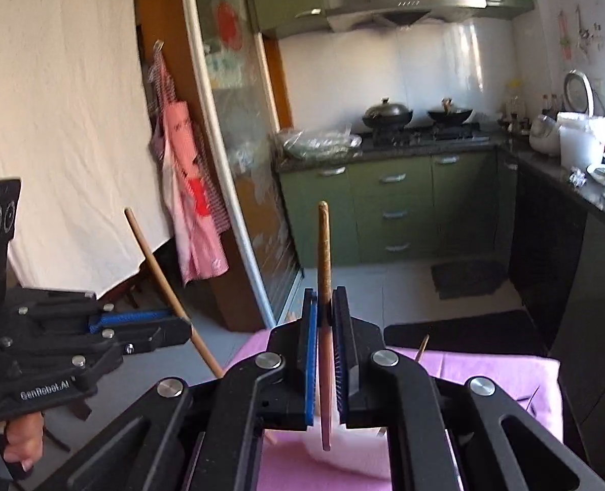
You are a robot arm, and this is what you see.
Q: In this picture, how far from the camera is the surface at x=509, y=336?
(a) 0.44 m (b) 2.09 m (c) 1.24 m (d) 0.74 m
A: c
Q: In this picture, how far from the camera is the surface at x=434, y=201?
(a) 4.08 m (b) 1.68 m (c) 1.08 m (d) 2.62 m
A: b
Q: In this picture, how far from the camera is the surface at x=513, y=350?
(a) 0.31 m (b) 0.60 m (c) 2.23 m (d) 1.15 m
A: d
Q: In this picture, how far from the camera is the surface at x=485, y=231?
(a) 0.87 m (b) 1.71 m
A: b
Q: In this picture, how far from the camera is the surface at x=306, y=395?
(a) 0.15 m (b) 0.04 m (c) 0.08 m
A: c
